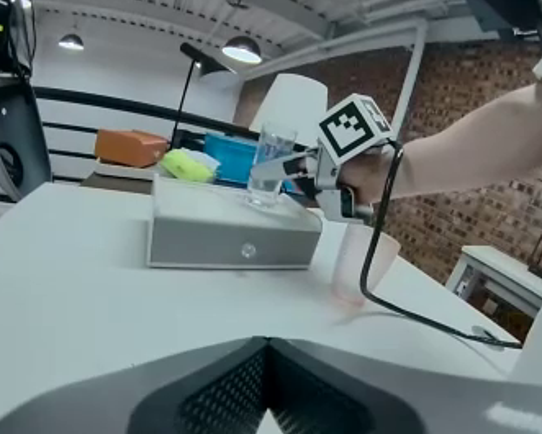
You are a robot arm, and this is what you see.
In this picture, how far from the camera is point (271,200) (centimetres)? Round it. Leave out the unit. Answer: 40
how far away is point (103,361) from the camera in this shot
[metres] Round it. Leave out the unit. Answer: 0.15
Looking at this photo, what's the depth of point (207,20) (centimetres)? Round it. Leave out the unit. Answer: 398
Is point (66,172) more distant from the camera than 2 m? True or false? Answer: true
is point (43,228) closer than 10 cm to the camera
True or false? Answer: false
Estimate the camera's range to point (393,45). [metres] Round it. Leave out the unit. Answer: 2.27
